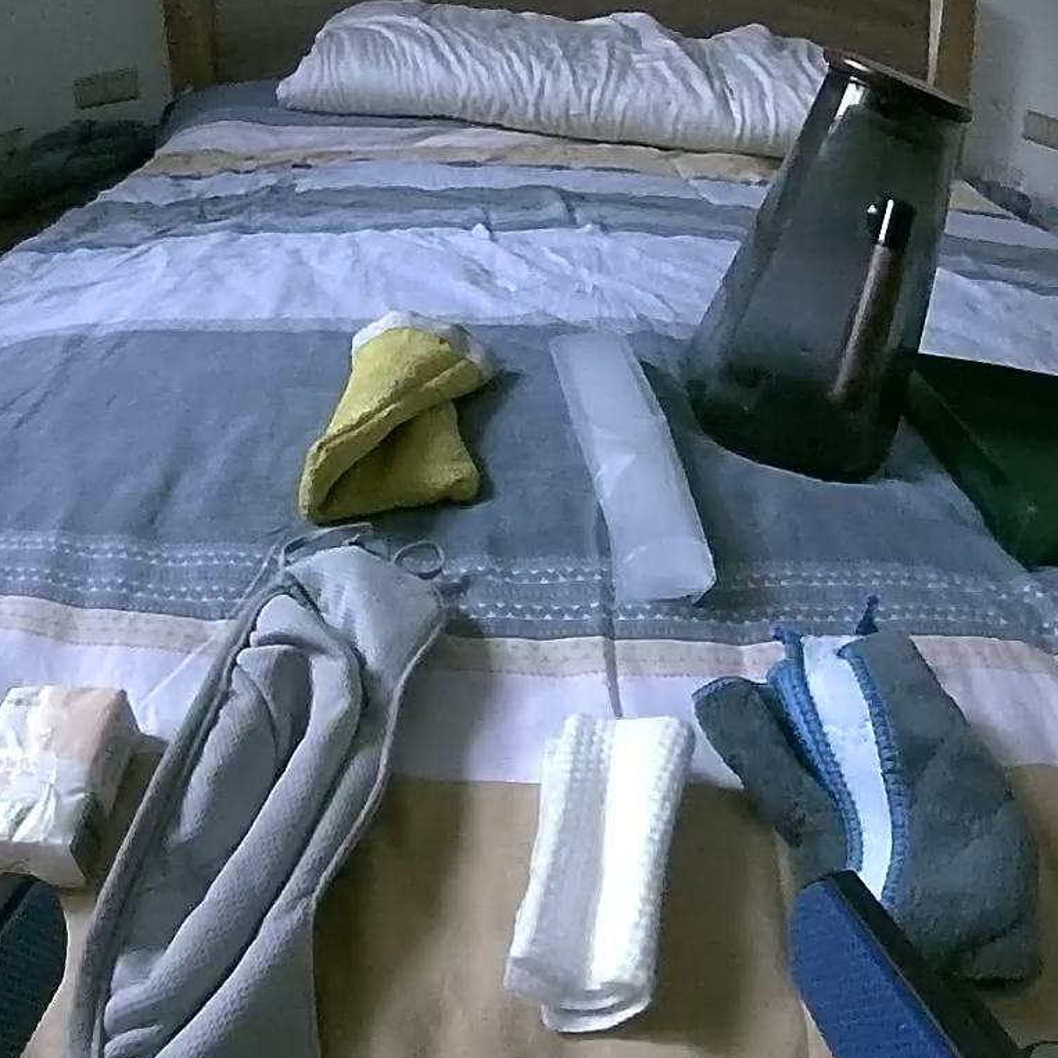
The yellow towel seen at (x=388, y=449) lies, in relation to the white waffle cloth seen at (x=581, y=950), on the left side of it in the image.
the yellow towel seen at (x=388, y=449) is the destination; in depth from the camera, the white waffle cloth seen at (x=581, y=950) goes farther
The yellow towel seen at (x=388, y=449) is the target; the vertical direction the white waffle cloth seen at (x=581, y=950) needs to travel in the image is up.
